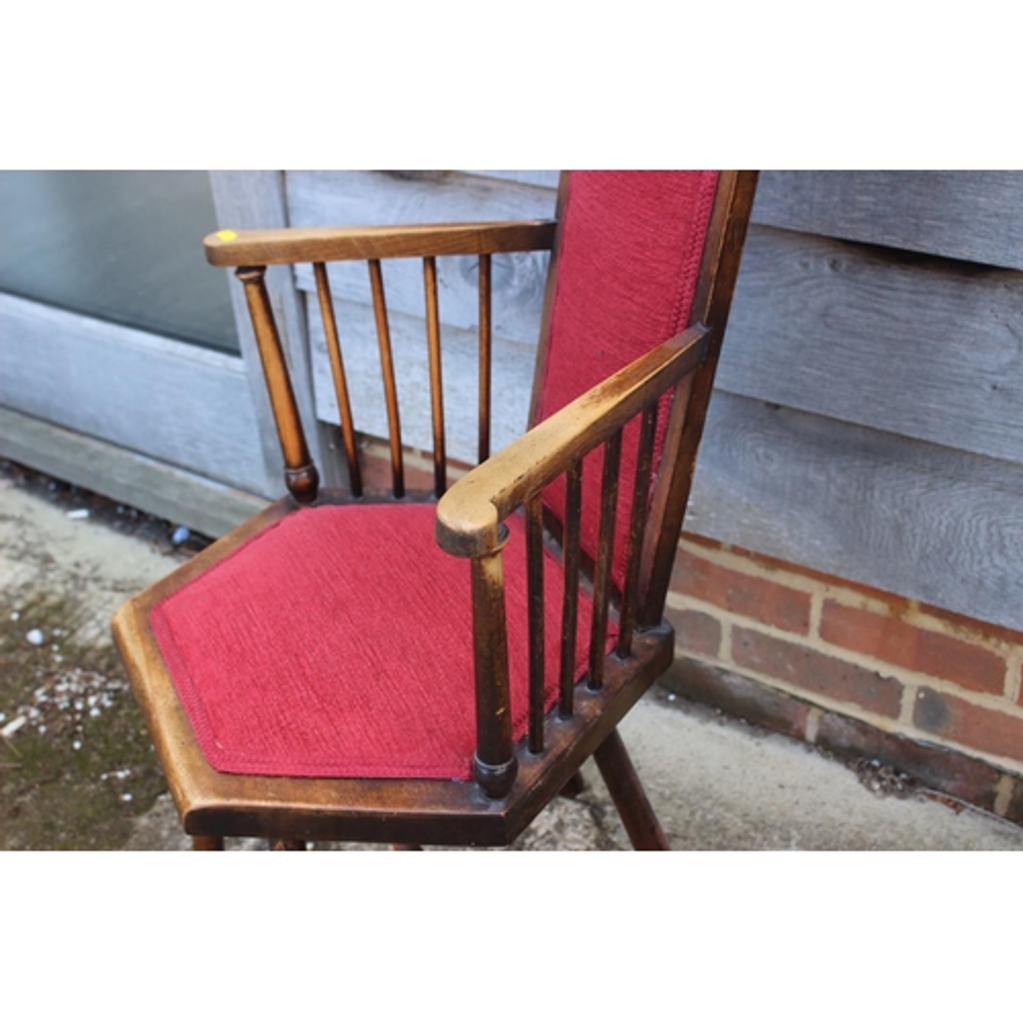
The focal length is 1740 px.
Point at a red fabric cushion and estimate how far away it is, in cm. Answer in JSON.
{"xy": [344, 649], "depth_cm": 159.2}
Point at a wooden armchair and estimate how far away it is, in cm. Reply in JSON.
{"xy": [465, 571], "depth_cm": 168.2}
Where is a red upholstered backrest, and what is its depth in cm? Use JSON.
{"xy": [618, 301], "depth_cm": 160.9}
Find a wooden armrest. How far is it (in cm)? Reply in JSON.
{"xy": [379, 242], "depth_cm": 168.3}
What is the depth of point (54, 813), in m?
2.153
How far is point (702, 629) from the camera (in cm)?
221.4
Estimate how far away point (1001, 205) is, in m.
1.646
